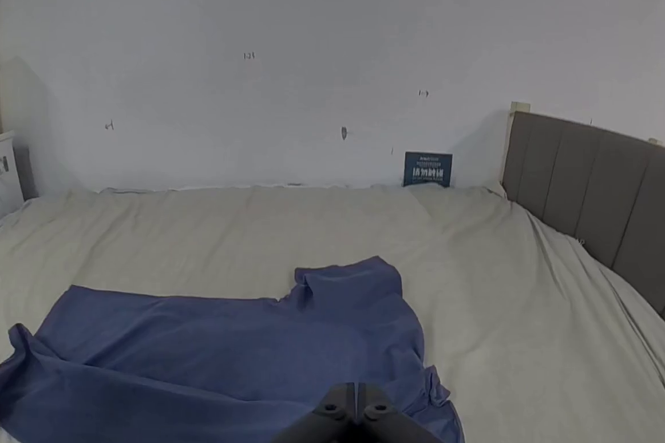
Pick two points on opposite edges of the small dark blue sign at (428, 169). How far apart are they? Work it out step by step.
Physical size ≈ 17.4 cm
Edges: (404, 168), (451, 170)
Apparent size = √((451 - 404)² + (170 - 168)²) = 47 px
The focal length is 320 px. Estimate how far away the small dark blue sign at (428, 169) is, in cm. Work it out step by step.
Depth = focal length · physical size / apparent size = 320 · 17.4 / 47 = 118.5 cm
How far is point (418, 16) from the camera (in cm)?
90.5
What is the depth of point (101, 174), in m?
1.07
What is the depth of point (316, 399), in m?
0.33
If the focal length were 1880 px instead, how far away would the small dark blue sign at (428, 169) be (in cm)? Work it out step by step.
Depth = focal length · physical size / apparent size = 1880 · 17.4 / 47 = 696.0 cm
